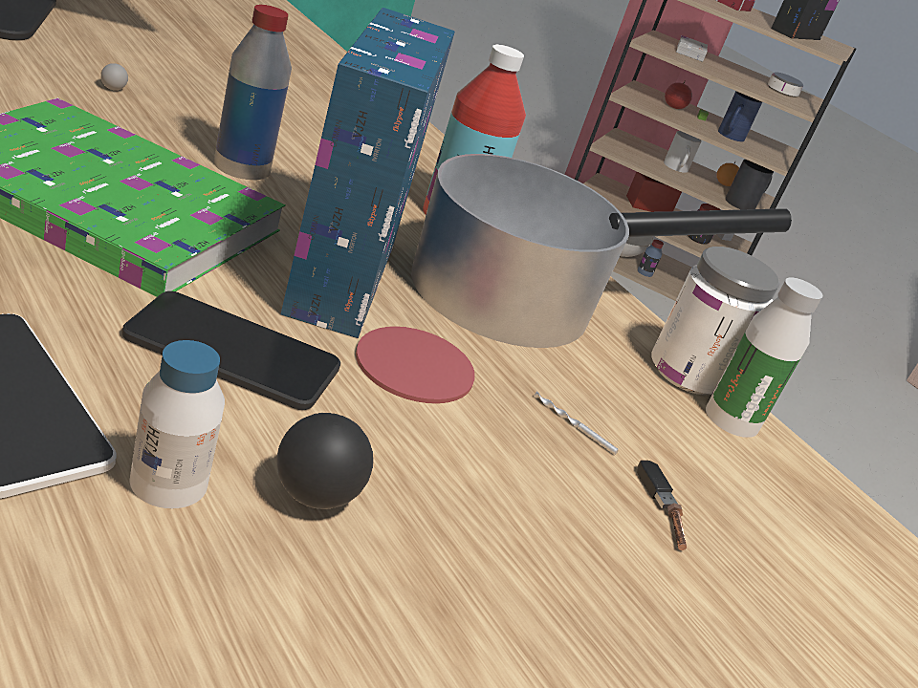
The camera is separated from the plug located at column 656, row 483 by 27.5 inches.
Seen from the camera, the box located at column 364, row 169 lies at a depth of 27.1 inches.
The distance from the camera to the coaster located at column 415, row 364 is 29.4 inches.
